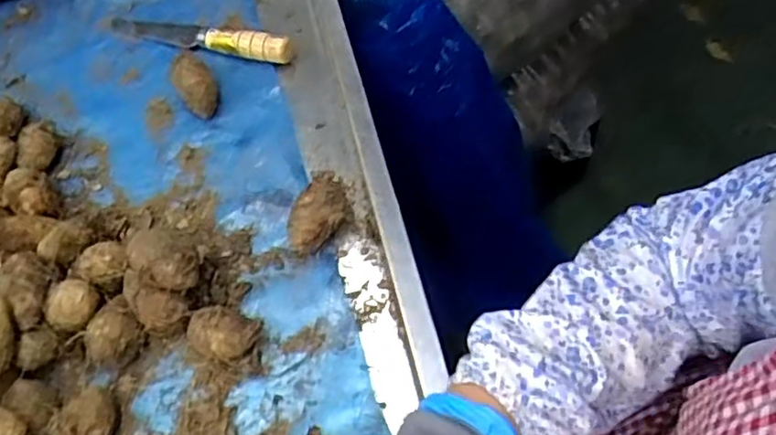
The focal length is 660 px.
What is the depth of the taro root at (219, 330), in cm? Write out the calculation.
Edges: (185, 333), (259, 333)
True span parallel to the image plane ≈ 5.2 cm
Apparent span = 259 − 185 = 74 px
Depth = focal length × true span / apparent span = 660 × 5.2 / 74 = 46.4 cm
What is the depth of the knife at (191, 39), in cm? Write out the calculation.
Edges: (110, 22), (293, 51)
True span parallel to the image plane ≈ 17.6 cm
Apparent span = √((293 − 110)² + (51 − 22)²) = 185 px
Depth = focal length × true span / apparent span = 660 × 17.6 / 185 = 62.8 cm
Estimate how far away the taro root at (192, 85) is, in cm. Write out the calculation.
Edges: (177, 55), (215, 114)
True span parallel to the image plane ≈ 6.2 cm
Apparent span = √((215 − 177)² + (114 − 55)²) = 70 px
Depth = focal length × true span / apparent span = 660 × 6.2 / 70 = 58.5 cm
